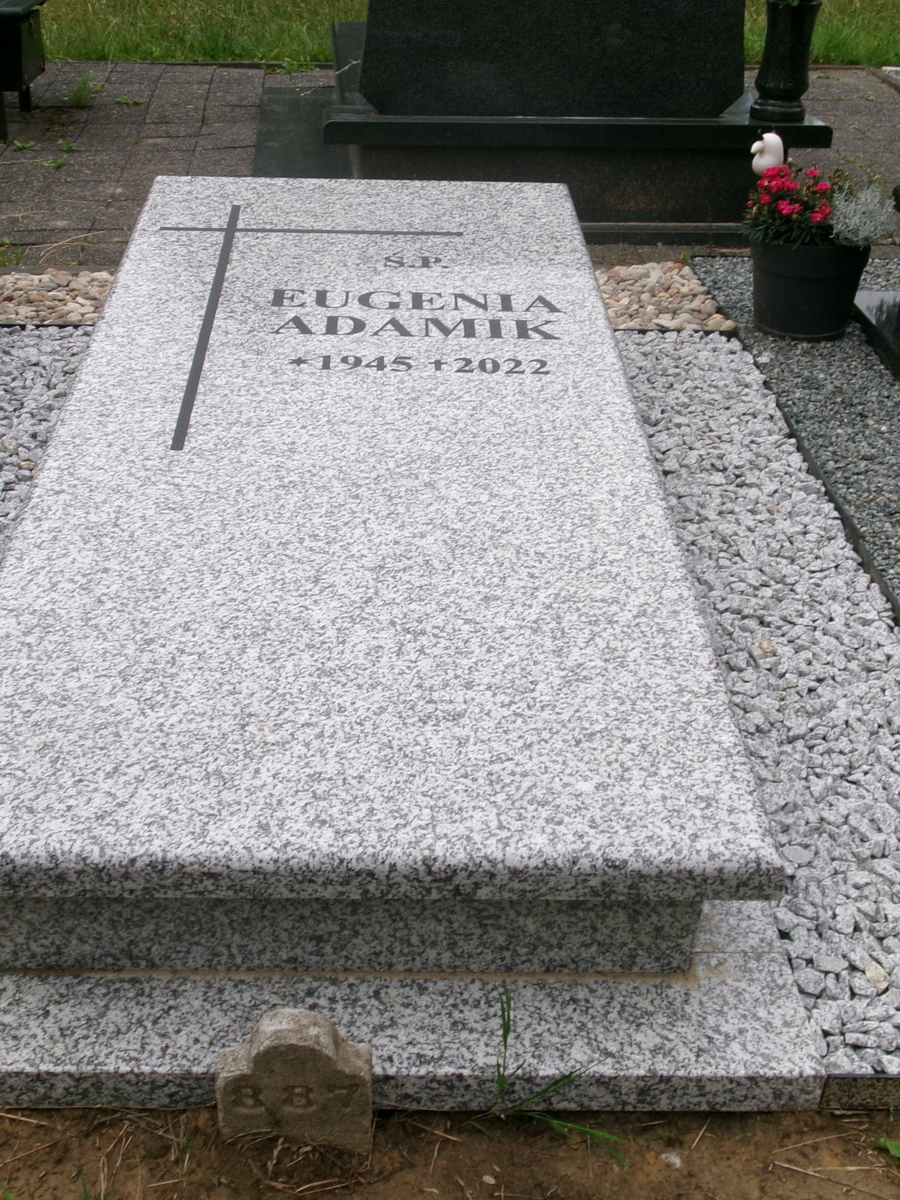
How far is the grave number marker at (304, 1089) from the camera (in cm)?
132.6
